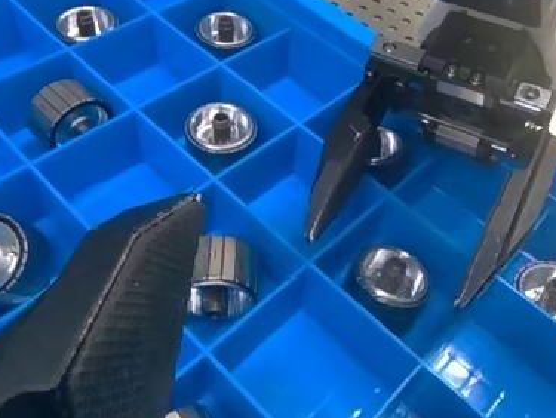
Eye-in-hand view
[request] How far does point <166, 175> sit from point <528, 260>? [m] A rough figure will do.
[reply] 0.18
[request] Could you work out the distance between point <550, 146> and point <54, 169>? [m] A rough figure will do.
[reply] 0.21
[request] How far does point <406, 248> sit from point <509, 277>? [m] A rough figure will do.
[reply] 0.05
